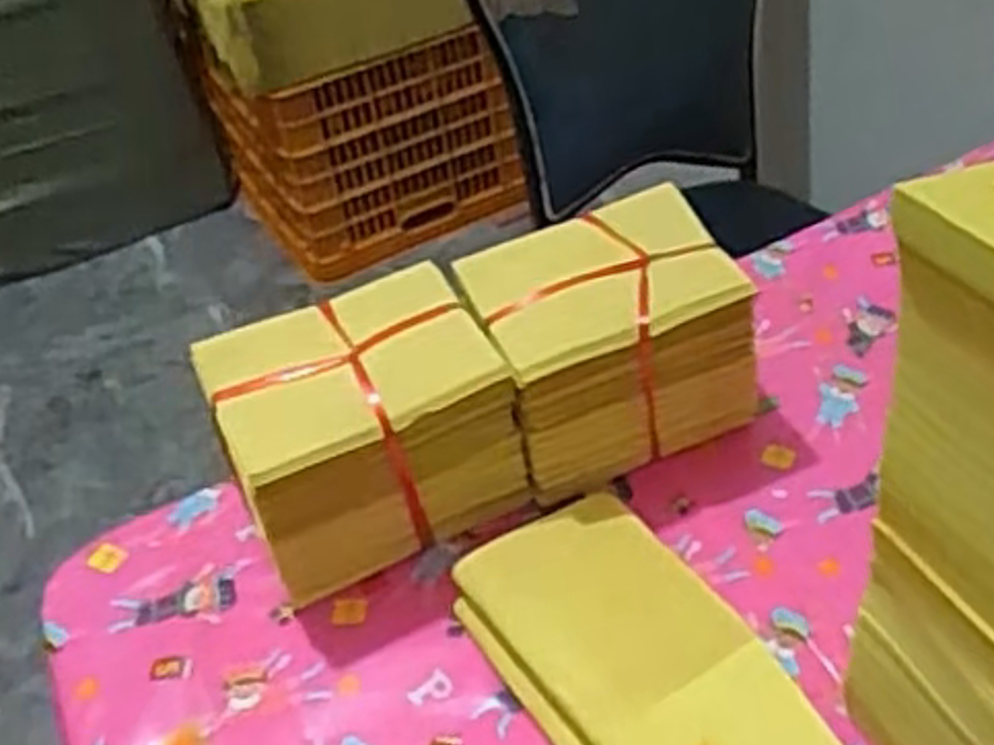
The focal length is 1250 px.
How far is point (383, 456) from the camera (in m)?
0.73
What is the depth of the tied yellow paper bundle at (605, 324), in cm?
83.2
